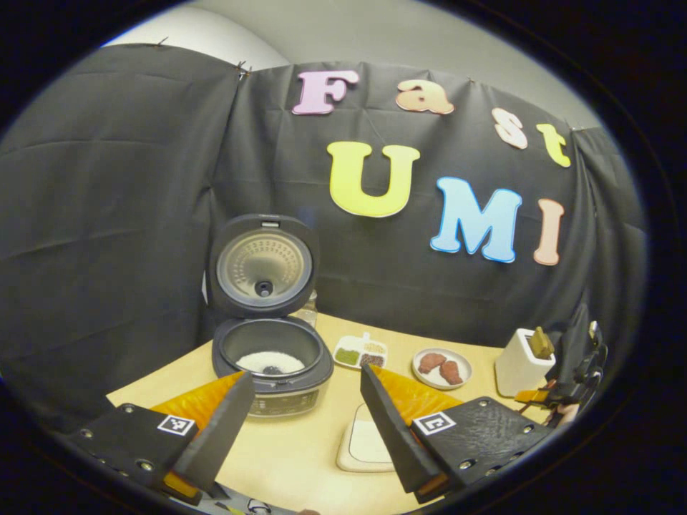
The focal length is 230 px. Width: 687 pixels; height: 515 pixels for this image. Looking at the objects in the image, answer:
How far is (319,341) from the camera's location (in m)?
0.45

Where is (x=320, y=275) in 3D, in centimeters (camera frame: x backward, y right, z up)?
(-91.7, -9.3, -8.4)

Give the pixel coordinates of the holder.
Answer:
(521, 365)

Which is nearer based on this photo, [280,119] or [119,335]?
[119,335]

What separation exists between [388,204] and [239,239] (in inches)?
22.56

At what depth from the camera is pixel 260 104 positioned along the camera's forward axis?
80.3cm

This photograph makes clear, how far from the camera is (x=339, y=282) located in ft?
2.98

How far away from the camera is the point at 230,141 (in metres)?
0.84

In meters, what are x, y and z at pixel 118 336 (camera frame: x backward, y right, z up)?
(-0.502, -0.854, -0.352)

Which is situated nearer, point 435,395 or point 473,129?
point 435,395

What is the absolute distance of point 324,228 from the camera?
87.6 cm

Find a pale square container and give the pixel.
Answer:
[364, 443]

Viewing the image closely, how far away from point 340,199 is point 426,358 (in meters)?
0.71

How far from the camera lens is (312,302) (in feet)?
2.14

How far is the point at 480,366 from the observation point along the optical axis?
61.9 cm

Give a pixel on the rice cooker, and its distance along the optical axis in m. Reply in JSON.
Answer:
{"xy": [273, 357], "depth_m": 0.494}

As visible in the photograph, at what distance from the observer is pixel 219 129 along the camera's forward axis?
0.82m

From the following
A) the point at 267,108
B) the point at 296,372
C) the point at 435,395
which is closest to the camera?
the point at 435,395

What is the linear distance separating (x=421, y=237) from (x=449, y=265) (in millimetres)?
165

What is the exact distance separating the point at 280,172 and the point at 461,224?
2.455 feet
